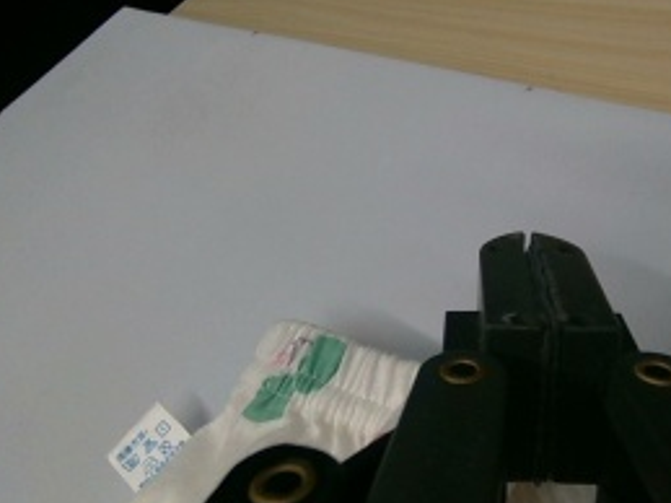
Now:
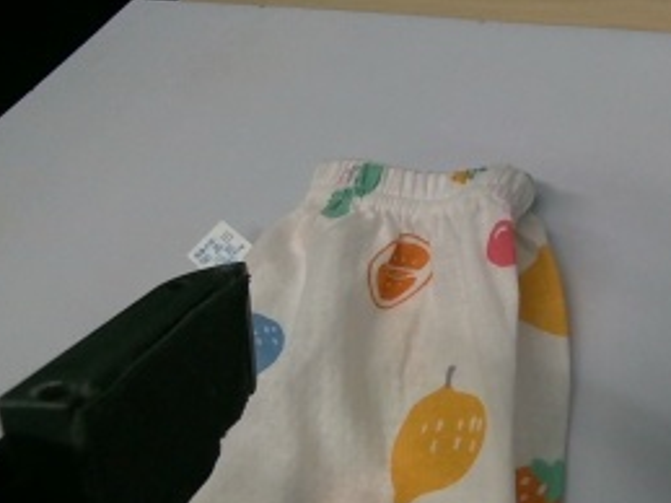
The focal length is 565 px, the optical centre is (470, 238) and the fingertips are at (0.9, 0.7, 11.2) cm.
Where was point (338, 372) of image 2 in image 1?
out of view
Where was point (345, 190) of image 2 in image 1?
[284, 378]
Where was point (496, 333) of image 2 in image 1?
out of view
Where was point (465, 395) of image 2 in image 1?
out of view
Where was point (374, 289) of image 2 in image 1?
out of view
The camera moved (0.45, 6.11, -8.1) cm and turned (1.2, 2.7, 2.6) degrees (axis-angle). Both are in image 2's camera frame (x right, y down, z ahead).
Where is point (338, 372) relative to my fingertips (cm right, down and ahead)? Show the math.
In image 1: out of view, so can't triangulate
Estimated depth ~ 17.0 cm
Right of the camera = (x - centre x) * depth / focal length = (338 - 470) * 17.0 / 565 = -4.0 cm
Down from the camera = (y - centre y) * depth / focal length = (372 - 238) * 17.0 / 565 = 4.0 cm
From the fingertips = (right, down, depth) - fingertips = (-4.0, 4.0, 17.0) - (0.9, 0.7, 11.2) = (-4.9, 3.3, 5.8) cm
Between the fingers? no
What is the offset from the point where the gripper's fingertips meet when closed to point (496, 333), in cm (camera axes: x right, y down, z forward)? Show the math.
In image 1: out of view, so can't triangulate
Estimated depth ~ 15.9 cm
Right of the camera = (x - centre x) * depth / focal length = (496 - 470) * 15.9 / 565 = 0.7 cm
Down from the camera = (y - centre y) * depth / focal length = (333 - 238) * 15.9 / 565 = 2.7 cm
From the fingertips = (right, down, depth) - fingertips = (0.7, 2.7, 15.9) - (0.9, 0.7, 11.2) = (-0.2, 2.0, 4.7) cm
Between the fingers? no
